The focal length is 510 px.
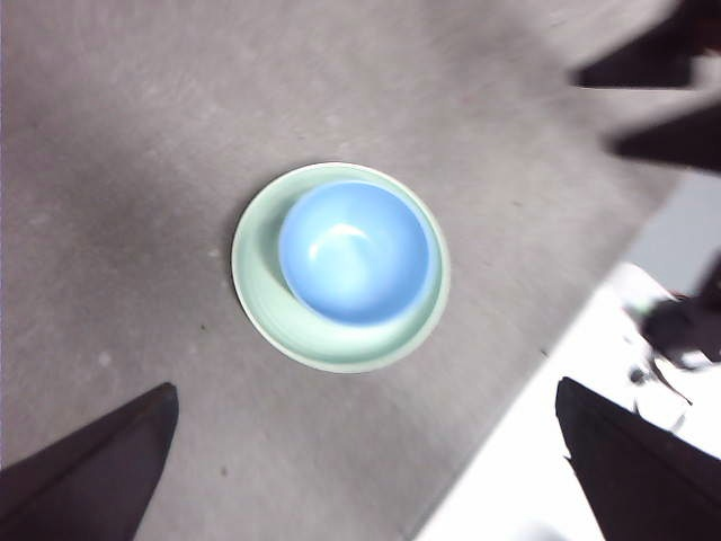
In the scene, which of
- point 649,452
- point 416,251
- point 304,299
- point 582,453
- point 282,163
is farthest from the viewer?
point 282,163

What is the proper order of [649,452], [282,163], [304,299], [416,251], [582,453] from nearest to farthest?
1. [649,452]
2. [582,453]
3. [304,299]
4. [416,251]
5. [282,163]

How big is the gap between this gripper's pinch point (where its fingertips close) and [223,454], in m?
0.347

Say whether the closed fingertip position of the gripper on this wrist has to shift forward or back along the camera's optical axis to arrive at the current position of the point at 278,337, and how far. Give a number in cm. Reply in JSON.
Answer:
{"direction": "forward", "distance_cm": 32.6}

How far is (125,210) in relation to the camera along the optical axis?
46.5 centimetres

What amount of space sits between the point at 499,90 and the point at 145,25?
0.389 m

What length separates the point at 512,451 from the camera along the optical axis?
0.480 meters

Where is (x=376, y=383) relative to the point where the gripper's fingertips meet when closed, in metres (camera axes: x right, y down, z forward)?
(0.006, 0.074, 0.348)

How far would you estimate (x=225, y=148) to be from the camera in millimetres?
505

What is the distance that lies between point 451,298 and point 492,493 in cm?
18.3

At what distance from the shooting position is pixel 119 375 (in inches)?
16.72

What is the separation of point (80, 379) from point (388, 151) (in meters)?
0.357

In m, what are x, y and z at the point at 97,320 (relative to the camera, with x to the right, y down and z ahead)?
(-0.229, 0.042, 0.433)

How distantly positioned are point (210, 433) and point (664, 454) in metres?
0.401

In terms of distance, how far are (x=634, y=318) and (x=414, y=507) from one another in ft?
1.009

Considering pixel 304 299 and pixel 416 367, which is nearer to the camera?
pixel 304 299

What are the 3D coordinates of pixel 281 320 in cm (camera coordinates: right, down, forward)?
(-7.9, 4.5, 46.1)

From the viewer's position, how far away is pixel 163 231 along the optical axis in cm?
46.8

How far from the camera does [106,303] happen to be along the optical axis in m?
0.438

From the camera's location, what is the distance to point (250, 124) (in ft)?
1.701

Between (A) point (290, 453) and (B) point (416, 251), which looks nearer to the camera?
(A) point (290, 453)

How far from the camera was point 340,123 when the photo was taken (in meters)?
0.542

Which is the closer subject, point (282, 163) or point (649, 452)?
point (649, 452)

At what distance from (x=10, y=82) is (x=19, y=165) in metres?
0.086

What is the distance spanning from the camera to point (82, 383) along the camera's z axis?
0.417m

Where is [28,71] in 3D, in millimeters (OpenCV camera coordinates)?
(-320, -188, 482)

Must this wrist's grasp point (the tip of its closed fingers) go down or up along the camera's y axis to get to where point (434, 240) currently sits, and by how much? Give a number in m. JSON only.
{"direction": "up", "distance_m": 0.060}
